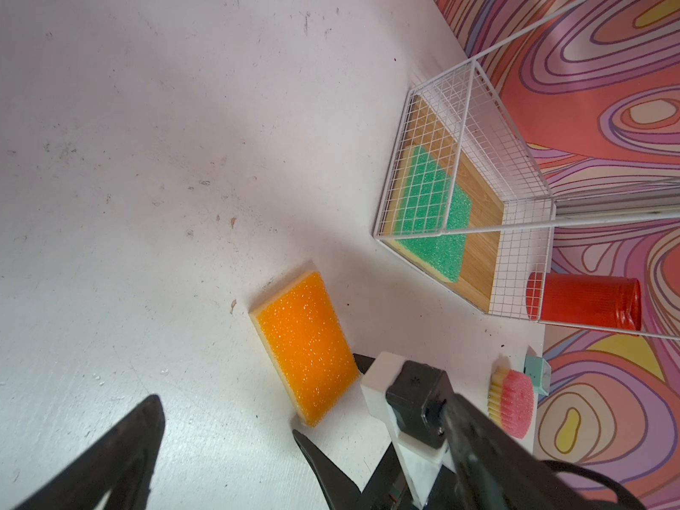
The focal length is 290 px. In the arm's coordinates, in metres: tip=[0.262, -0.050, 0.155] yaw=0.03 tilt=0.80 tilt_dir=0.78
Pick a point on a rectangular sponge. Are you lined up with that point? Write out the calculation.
Rectangular sponge: at (296, 319)
Going straight down, the gripper lands at: (186, 331)
Offset right in the image ≈ 0.088 m
Offset up in the image ≈ 0.000 m
Image right, in the arm's axes = (cos(yaw), sin(yaw)) = (cos(0.03), sin(0.03)) = (1.000, 0.030)
Image up, in the arm's axes = (-sin(yaw), cos(yaw)) = (-0.030, 1.000)
Move = offset right × image right + offset up × image up = 0.088 × (1.000, 0.030) + 0.000 × (-0.030, 1.000) = (0.088, 0.003) m
New position = tip + move = (0.262, -0.050) + (0.088, 0.003) = (0.350, -0.047) m
Length of the move = √(0.088² + 0.003²) = 0.088 m
Lined up (within 0.02 m)? 0.088 ≥ 0.02, so no
